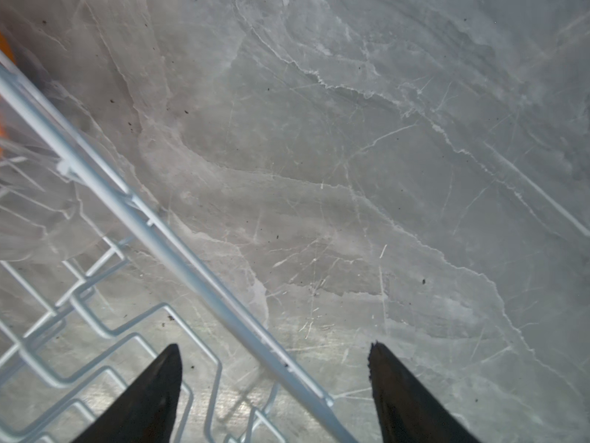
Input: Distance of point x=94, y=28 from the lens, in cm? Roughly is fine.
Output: The camera is 18 cm from point x=94, y=28.
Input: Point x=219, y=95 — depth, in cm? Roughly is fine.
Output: That's 19 cm.
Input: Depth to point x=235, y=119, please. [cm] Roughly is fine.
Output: About 20 cm.
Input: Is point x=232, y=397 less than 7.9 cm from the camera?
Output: No
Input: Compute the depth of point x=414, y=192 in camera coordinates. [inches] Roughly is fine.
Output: 9 in from the camera.
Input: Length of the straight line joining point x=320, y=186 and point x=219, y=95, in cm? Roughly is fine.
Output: They're about 11 cm apart.
